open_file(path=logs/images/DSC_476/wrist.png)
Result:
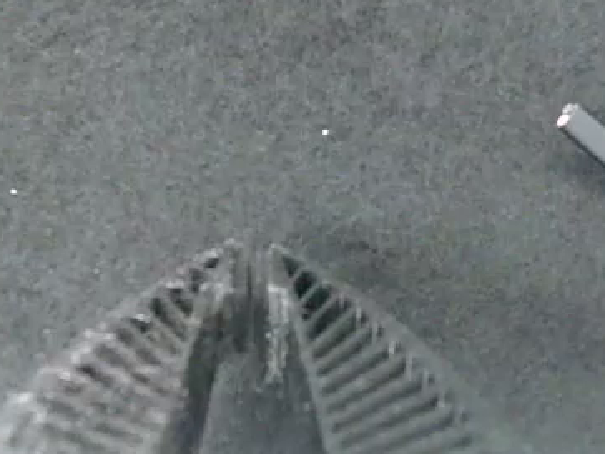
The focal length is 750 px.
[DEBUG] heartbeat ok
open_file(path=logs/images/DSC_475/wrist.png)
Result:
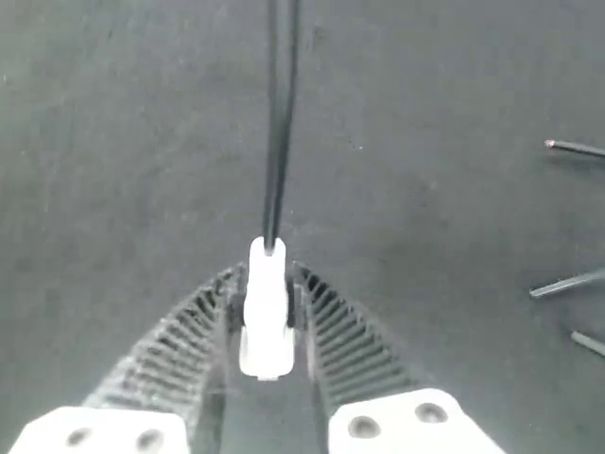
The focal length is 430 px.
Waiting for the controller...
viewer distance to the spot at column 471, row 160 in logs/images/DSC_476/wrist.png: 14.1 cm
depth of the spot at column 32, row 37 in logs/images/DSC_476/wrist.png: 13.8 cm
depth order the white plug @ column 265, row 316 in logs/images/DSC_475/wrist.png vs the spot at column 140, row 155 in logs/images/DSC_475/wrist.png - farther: the spot at column 140, row 155 in logs/images/DSC_475/wrist.png
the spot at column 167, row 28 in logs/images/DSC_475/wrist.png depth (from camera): 23.3 cm
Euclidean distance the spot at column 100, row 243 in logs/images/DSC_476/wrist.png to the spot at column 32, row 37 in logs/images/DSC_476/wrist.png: 4.1 cm
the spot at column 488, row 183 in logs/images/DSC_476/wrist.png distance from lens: 14.1 cm
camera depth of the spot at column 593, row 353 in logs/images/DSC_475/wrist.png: 20.7 cm
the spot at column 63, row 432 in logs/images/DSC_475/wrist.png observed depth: 7.2 cm
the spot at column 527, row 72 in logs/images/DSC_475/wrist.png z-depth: 22.8 cm
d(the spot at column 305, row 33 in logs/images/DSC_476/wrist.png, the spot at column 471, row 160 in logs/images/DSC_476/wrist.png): 3.9 cm
